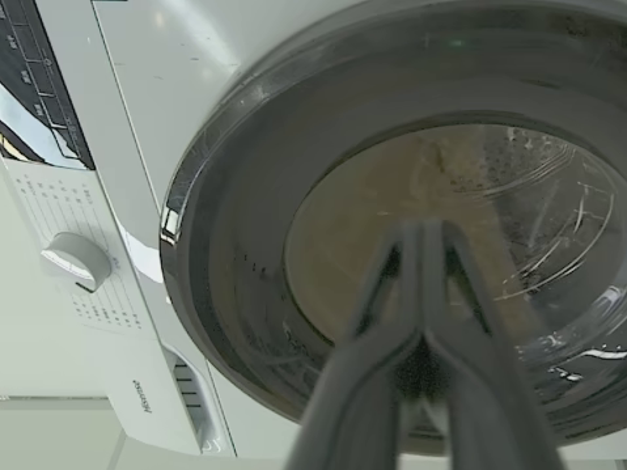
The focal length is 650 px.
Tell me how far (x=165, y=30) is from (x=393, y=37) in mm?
155

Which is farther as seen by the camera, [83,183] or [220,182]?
[83,183]

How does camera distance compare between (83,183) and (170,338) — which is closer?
(83,183)

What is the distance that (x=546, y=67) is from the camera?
36.4 centimetres

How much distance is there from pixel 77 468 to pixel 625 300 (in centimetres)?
143.9

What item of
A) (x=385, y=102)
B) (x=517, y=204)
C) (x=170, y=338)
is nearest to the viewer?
(x=385, y=102)

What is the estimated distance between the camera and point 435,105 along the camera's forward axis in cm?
40.0

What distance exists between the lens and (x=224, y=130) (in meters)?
0.42

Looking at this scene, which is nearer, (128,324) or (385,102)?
(385,102)

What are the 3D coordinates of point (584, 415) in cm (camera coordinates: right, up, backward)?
(26.0, -17.5, -60.1)

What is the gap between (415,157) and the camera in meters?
0.49

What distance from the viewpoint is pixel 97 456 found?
64.65 inches

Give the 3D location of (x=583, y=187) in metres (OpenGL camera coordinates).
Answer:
(0.223, 0.039, -0.512)

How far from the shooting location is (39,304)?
4.971ft

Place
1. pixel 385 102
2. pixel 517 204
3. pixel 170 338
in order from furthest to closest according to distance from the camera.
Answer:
1. pixel 170 338
2. pixel 517 204
3. pixel 385 102

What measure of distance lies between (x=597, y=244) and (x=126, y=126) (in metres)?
0.40

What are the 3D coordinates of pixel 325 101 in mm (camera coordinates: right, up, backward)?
(7, 83, -398)

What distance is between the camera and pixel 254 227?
19.45 inches

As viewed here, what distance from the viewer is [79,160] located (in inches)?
20.51

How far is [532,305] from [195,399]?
35.5 centimetres

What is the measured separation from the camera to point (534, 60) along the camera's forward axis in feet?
1.18

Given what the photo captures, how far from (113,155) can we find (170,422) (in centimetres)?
34.6

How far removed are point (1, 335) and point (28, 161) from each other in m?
1.22
